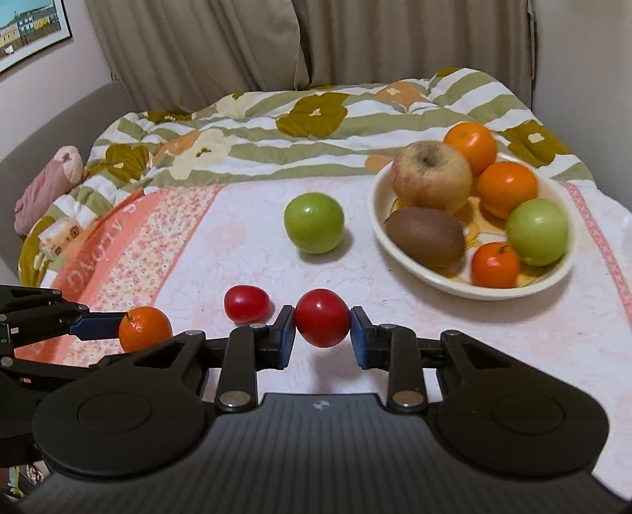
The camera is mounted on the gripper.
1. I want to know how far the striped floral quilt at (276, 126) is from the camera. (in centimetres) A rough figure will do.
It's about 93 cm away.
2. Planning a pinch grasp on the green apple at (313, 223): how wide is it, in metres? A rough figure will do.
I'd say 0.05 m.
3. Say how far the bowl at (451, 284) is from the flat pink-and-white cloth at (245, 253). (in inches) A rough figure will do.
The distance is about 7 in.
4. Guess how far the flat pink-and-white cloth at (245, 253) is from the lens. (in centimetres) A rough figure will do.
The depth is 28 cm.
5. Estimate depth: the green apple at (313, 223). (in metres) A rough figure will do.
Somewhere near 0.24 m.
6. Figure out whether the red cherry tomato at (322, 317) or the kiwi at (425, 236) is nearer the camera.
The red cherry tomato is the nearer one.
